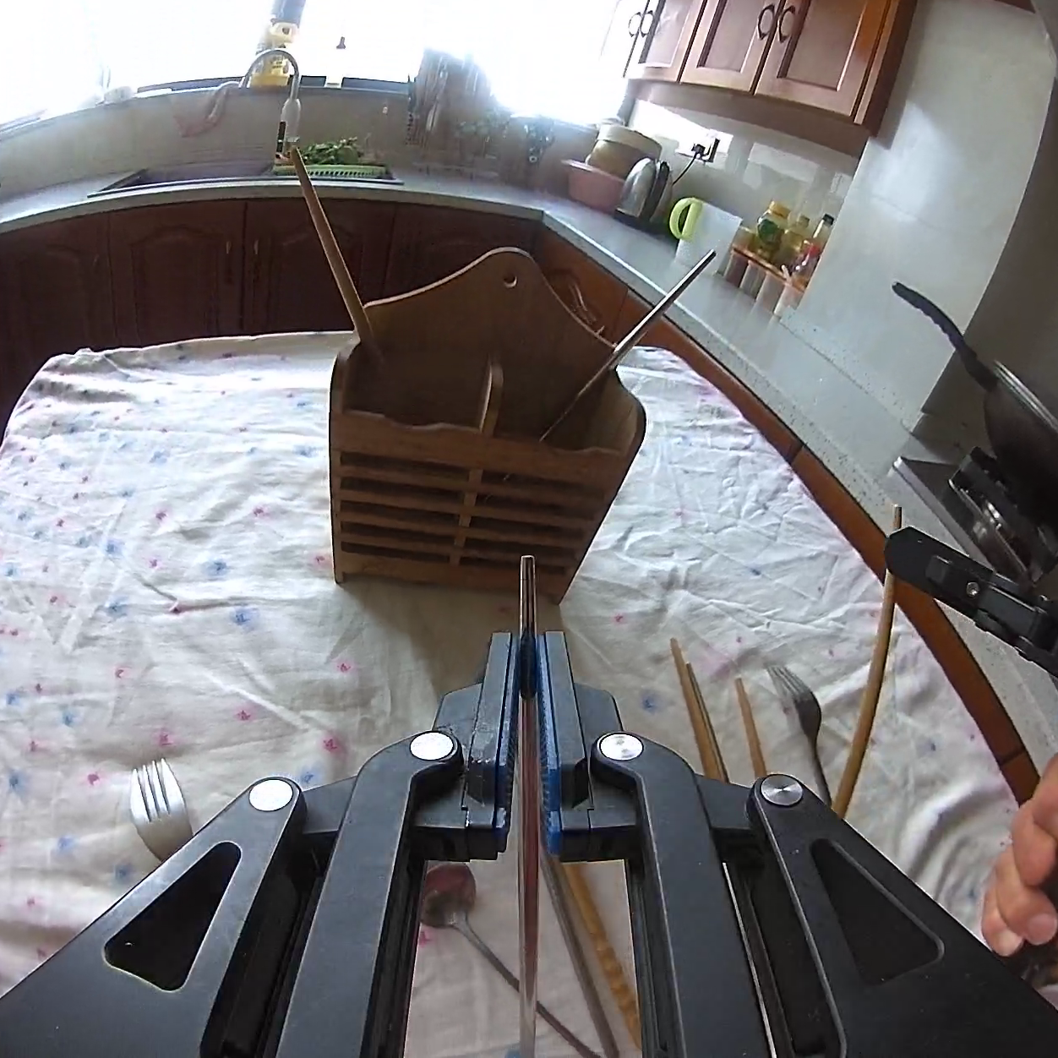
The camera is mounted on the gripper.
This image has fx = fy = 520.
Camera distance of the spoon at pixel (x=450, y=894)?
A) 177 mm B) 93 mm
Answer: A
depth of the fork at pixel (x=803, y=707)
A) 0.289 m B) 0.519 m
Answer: A
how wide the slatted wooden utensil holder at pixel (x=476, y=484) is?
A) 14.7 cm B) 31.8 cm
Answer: A
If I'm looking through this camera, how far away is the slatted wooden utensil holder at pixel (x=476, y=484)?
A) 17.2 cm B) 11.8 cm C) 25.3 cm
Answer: C
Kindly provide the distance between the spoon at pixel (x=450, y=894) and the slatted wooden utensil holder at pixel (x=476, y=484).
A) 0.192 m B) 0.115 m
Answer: A
